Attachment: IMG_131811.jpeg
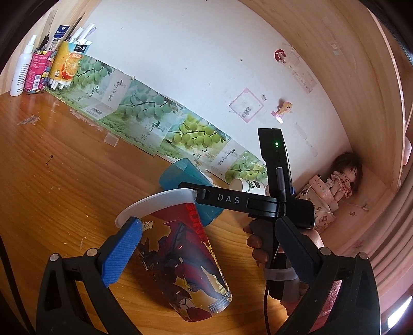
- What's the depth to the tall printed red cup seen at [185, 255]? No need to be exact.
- Close to 4 in.
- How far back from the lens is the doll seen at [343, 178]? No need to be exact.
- The depth is 18 in.
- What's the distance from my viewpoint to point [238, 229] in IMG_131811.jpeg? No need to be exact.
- It's roughly 12 in from the lens.
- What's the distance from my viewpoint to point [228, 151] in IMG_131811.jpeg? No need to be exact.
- Its depth is about 18 in.
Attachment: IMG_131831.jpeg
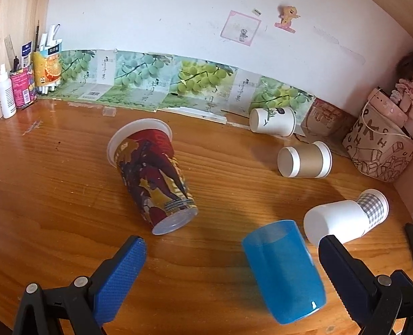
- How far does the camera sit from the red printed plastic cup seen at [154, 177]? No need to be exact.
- About 8 in.
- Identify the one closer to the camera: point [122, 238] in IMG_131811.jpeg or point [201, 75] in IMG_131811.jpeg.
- Point [122, 238] in IMG_131811.jpeg is closest.
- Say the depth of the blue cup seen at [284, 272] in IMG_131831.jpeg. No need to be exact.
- 6 in.
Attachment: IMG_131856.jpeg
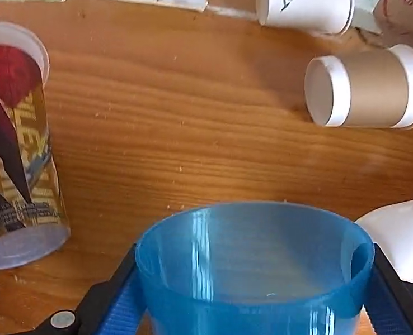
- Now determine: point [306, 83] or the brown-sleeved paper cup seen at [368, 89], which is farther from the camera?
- I'd go with point [306, 83].
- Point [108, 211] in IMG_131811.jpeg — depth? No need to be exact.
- It's roughly 6 in from the lens.
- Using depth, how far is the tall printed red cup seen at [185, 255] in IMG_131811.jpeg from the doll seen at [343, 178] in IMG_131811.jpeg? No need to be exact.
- It's about 26 in.
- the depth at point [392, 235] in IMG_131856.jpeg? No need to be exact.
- It's roughly 6 in from the lens.
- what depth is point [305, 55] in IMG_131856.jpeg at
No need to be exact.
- About 12 in.
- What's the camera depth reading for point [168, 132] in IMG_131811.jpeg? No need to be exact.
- I'd estimate 16 in.
